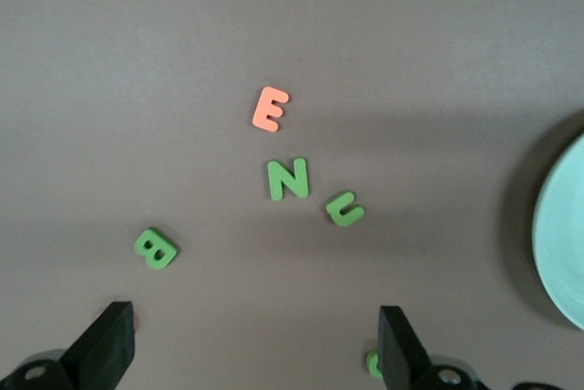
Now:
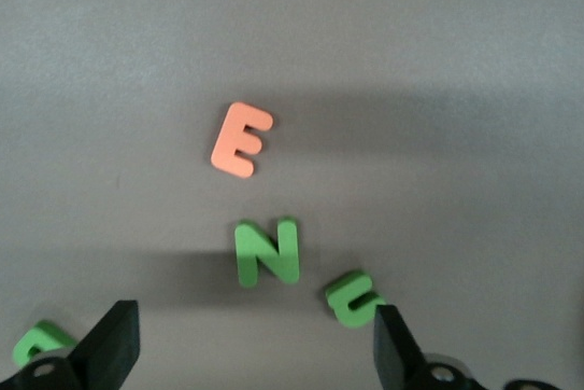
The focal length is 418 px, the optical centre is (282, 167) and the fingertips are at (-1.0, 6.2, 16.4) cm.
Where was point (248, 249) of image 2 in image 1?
[276, 176]
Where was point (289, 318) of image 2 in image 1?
[303, 222]
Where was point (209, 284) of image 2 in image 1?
[252, 200]
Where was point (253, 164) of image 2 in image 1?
[277, 124]
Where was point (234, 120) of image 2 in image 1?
[266, 97]
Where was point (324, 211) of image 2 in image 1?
[322, 153]
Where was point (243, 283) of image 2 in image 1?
[273, 198]
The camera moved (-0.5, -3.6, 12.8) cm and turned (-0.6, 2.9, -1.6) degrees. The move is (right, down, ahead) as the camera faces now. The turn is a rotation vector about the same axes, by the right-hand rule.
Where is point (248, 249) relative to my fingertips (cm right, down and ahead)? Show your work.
Same point in image 1: (276, 176)
Lens distortion: small
With the camera's turn undone = (276, 176) rotated by (0.6, -2.9, 1.6) degrees = (255, 171)
Shift in y = 171 - 249 = -78 px
Pixels from centre = 171 - 167 = 4 px
Depth = (focal length × move down - pixels from centre × move ahead) / shift = (418 × (-3.6) - 4 × 12.8) / (-78) = (-1504.8 - 51.2) / (-78) = -1556 / (-78) = 19.9 cm
Right of the camera = (x - centre x) × depth / focal length = (248 - 282) × 19.9 / 418 = -1.6 cm
Down from the camera = (y - centre y) × depth / focal length = (249 - 167) × 19.9 / 418 = 3.9 cm
Offset = (right, down, depth) - fingertips = (-1.6, 3.9, 19.9) - (-1.0, 6.2, 16.4) = (-0.6, -2.3, 3.5) cm
Between the fingers? no
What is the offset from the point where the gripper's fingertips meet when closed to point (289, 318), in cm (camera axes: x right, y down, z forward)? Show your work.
Same point in image 1: (303, 222)
Lens distortion: small
With the camera's turn undone = (303, 222) rotated by (0.6, -2.9, 1.6) degrees = (280, 218)
Shift in y = 218 - 318 = -100 px
Pixels from centre = 218 - 167 = 51 px
Depth = (focal length × move down - pixels from centre × move ahead) / shift = (418 × (-3.6) - 51 × 12.8) / (-100) = (-1504.8 - 652.8) / (-100) = -2157.6 / (-100) = 21.6 cm
Right of the camera = (x - centre x) × depth / focal length = (289 - 282) × 21.6 / 418 = 0.4 cm
Down from the camera = (y - centre y) × depth / focal length = (318 - 167) × 21.6 / 418 = 7.8 cm
Offset = (right, down, depth) - fingertips = (0.4, 7.8, 21.6) - (-1.0, 6.2, 16.4) = (1.4, 1.6, 5.2) cm
Between the fingers? no
